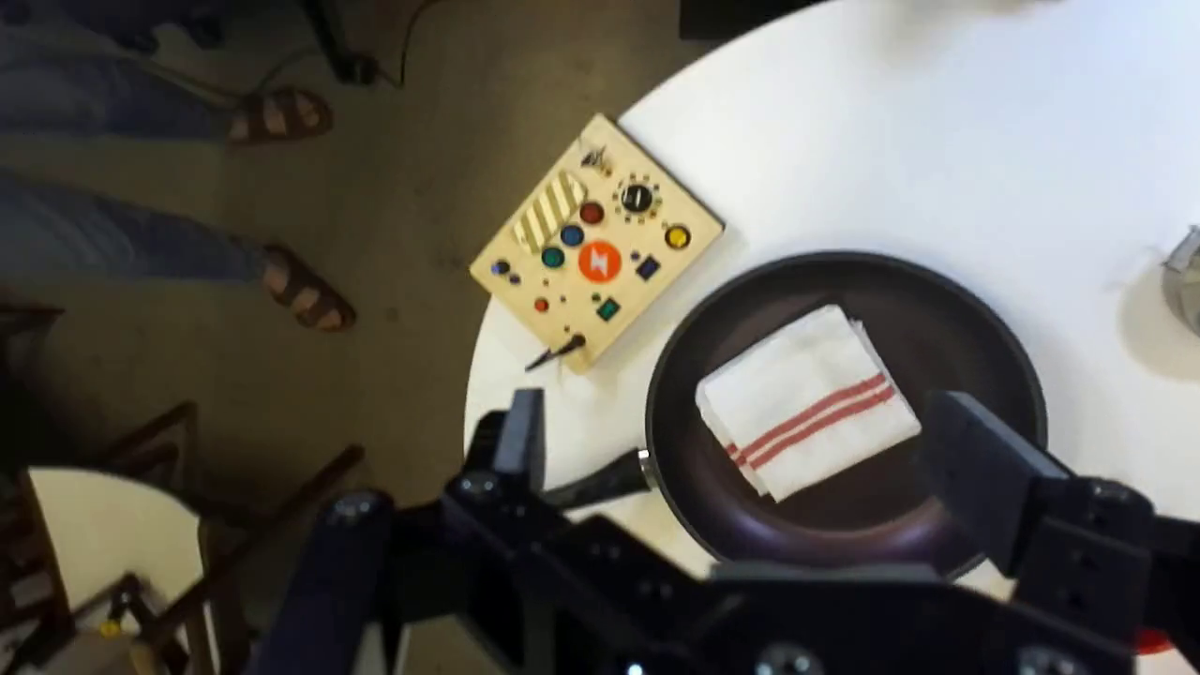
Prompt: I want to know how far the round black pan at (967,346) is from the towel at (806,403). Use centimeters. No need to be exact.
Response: 14 cm

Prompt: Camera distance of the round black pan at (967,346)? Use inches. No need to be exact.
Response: 23 in

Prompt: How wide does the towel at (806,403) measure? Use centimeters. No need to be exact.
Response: 16 cm

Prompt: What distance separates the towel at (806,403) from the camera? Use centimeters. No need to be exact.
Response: 60 cm

